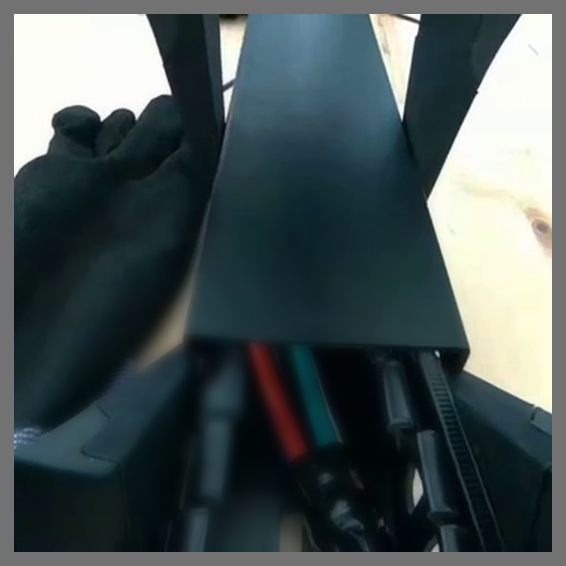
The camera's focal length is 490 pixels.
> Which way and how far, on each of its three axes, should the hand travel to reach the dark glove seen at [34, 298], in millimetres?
left by 80; up by 2; forward by 42
